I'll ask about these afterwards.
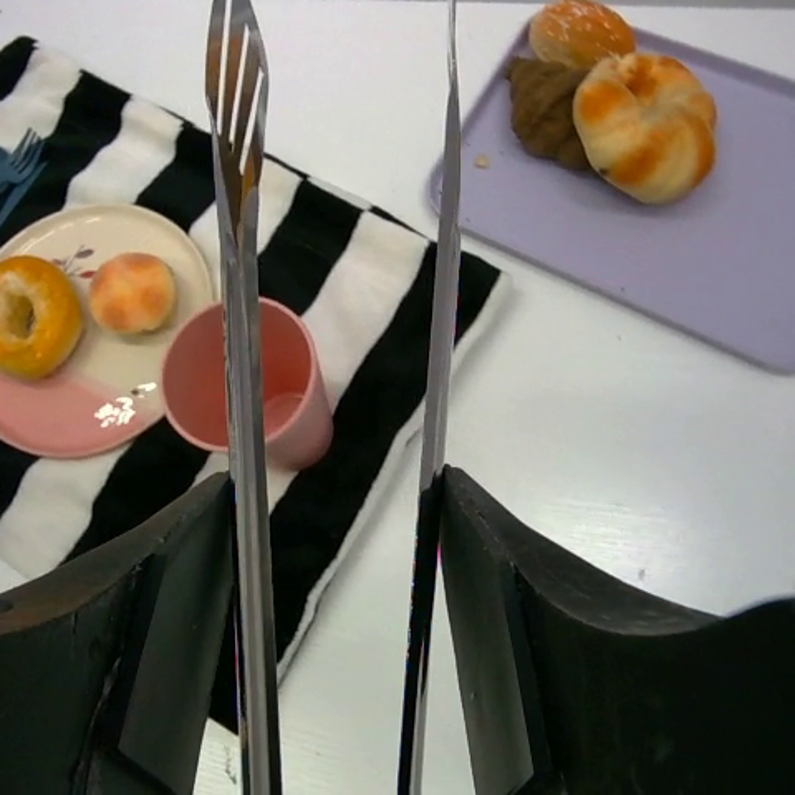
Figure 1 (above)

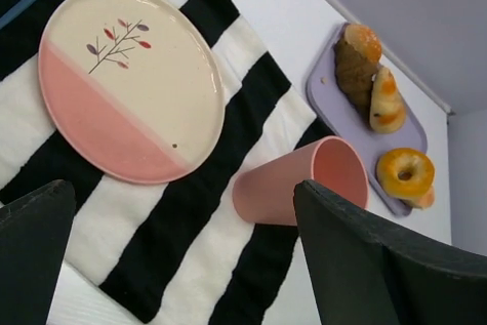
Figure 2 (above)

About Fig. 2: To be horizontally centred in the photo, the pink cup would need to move left.
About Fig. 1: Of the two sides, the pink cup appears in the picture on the left.
